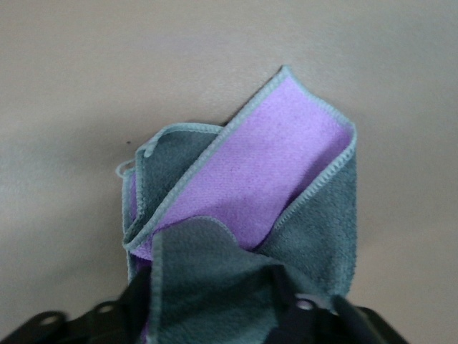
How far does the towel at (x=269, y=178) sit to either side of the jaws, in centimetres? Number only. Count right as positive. 3.3
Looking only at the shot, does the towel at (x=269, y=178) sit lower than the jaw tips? no
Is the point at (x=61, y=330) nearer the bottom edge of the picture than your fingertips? yes
